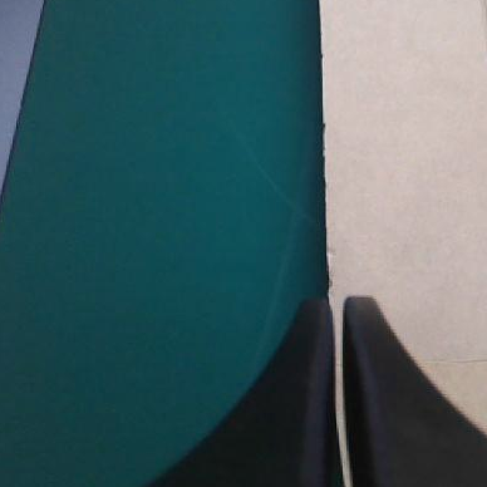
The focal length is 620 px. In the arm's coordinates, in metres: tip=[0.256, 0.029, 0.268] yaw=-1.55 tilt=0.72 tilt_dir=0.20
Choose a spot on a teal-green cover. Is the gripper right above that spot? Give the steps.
Teal-green cover: at (156, 259)
Going straight down, the gripper lands at: (402, 380)
Error right in the picture ≈ -0.135 m
Error up in the picture ≈ 0.070 m
Picture right, in the arm's axes = (cos(yaw), sin(yaw)) = (cos(-1.55), sin(-1.55)) = (0.021, -1.000)
Picture up, in the arm's axes = (-sin(yaw), cos(yaw)) = (1.000, 0.021)
Move = error right × picture right + error up × picture up = -0.135 × (0.021, -1.000) + 0.070 × (1.000, 0.021) = (0.067, 0.136) m
New position = tip + move = (0.256, 0.029) + (0.067, 0.136) = (0.323, 0.165) m
Distance to move = √(0.067² + 0.136²) = 0.152 m
Lined up (within 0.02 m)? 0.152 ≥ 0.02, so no
